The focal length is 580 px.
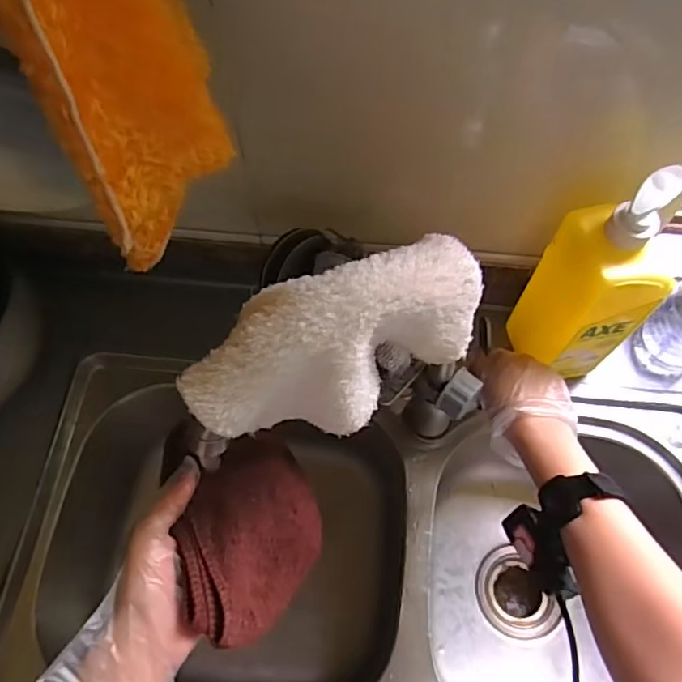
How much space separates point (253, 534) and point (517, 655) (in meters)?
0.45

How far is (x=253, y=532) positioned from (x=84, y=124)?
290mm

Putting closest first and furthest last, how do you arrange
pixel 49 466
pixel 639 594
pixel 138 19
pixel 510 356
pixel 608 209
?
pixel 138 19, pixel 639 594, pixel 608 209, pixel 510 356, pixel 49 466

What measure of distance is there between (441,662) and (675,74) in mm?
670

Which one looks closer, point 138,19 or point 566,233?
point 138,19

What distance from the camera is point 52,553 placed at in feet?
1.98

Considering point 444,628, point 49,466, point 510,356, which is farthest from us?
point 444,628

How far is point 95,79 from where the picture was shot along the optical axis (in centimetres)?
27.1

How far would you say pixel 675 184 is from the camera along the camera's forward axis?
1.359 feet

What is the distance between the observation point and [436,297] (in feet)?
1.08

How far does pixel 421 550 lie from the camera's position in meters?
0.60

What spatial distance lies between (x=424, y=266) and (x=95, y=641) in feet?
0.96

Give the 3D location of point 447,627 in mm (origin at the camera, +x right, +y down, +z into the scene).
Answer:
(132, 355, 717)

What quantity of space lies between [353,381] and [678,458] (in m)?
0.48

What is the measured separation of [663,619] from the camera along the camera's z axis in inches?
12.82

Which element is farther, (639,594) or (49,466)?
(49,466)

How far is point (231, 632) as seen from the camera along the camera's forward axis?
37.2 cm

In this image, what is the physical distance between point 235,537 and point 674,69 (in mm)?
522

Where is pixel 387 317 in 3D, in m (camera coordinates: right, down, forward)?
(0.025, -0.012, 0.312)

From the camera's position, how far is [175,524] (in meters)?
0.40

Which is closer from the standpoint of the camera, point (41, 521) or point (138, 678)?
point (138, 678)

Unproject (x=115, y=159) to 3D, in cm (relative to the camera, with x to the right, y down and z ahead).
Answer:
(-11.8, -9.4, 30.2)

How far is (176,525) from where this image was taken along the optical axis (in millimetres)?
399
